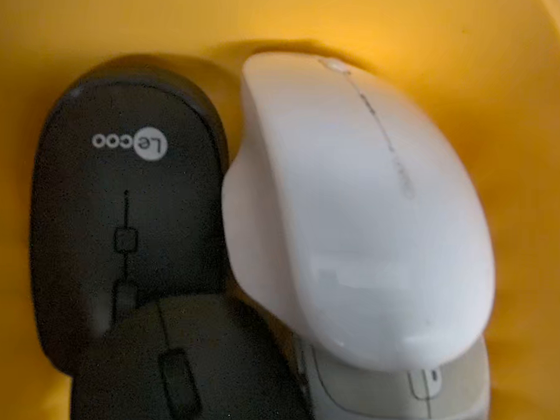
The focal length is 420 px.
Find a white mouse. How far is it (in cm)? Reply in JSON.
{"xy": [356, 225], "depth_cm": 9.7}
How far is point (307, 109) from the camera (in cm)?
10.9
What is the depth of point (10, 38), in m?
0.107
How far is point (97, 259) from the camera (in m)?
0.116
